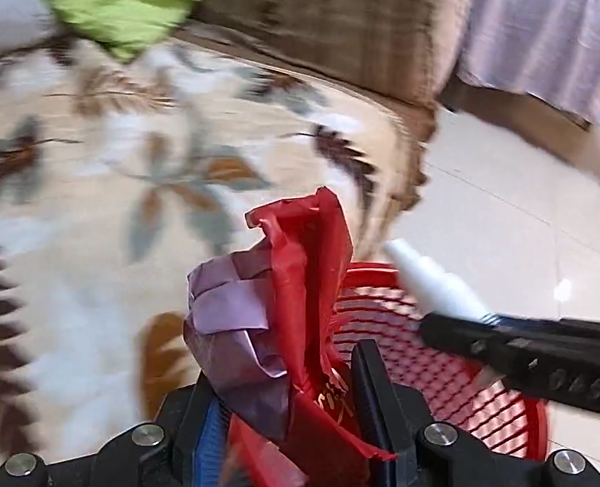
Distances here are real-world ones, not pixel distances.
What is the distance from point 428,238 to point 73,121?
0.90 m

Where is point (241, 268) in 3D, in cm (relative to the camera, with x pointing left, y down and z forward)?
(1.3, 0.5, 9.4)

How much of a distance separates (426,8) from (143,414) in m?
0.56

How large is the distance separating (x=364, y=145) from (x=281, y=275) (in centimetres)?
41.3

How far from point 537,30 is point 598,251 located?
2.972ft

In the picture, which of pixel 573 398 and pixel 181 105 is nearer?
pixel 573 398

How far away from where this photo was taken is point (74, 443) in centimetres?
18.8

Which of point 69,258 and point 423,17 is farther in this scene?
point 423,17

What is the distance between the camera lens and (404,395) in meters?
0.09

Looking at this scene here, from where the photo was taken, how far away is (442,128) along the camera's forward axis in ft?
5.24

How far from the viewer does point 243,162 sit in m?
0.39

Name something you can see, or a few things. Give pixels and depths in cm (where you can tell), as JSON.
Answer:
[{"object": "purple scrap", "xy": [228, 327], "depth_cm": 8.7}, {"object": "red mesh basket", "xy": [494, 405]}, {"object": "crumpled red wrapper", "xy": [305, 264], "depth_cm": 9.8}]

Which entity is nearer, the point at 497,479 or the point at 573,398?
the point at 497,479

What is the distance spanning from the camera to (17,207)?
0.29 m

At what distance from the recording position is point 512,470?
0.223 ft

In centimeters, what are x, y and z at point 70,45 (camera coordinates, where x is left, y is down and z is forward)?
(34.7, -30.0, 54.0)

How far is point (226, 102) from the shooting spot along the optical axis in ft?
1.55

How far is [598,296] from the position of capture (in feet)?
3.48
